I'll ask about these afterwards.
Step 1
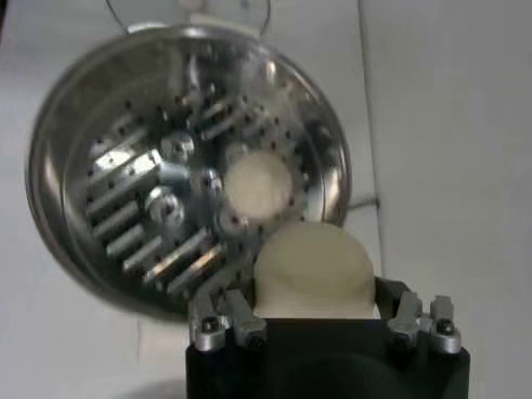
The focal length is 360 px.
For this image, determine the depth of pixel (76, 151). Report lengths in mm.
approximately 363 millimeters
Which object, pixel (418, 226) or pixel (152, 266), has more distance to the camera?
pixel (418, 226)
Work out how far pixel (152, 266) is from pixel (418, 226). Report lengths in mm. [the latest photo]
approximately 362 millimeters
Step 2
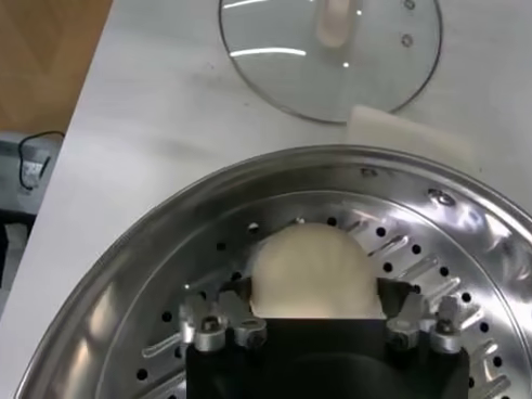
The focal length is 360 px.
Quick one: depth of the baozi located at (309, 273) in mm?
approximately 223 millimeters
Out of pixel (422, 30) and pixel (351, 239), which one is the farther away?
pixel (422, 30)
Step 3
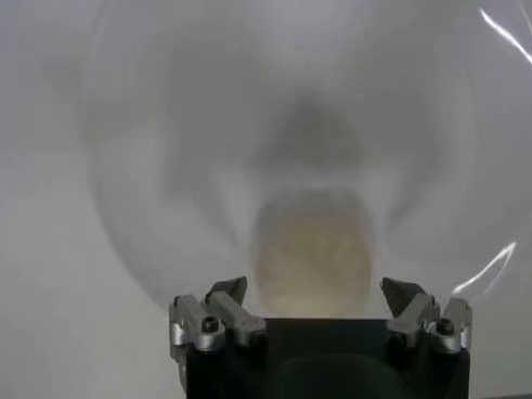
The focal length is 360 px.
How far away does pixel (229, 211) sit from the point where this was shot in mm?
approximately 259 millimeters
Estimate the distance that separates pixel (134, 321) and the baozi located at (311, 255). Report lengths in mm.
approximately 139 millimeters
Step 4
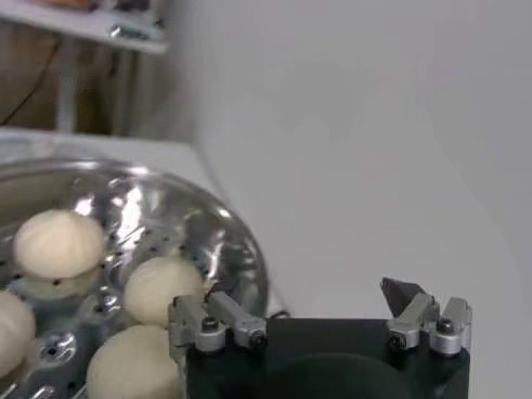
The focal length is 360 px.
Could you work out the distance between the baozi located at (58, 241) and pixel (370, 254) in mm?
approximately 346 millimeters
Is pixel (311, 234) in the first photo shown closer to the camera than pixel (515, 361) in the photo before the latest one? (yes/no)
yes
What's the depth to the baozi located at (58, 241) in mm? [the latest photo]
approximately 357 millimeters
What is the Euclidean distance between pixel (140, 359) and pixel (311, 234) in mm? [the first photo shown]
approximately 372 millimeters
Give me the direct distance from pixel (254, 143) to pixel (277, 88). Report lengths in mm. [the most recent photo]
approximately 123 millimeters
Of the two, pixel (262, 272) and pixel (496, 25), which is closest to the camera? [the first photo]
pixel (262, 272)
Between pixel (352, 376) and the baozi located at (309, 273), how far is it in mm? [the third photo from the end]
approximately 98 millimeters
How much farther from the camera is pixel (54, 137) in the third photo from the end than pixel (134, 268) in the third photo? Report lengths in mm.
718 millimeters
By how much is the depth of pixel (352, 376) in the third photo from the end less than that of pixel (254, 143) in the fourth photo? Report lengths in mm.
595 millimeters
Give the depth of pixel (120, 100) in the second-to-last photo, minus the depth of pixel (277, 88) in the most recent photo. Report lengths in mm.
-415 millimeters
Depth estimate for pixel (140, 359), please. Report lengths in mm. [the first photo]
approximately 485 millimeters
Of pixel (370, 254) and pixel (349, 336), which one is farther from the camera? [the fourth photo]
pixel (370, 254)
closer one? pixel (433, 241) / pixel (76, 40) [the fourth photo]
pixel (433, 241)
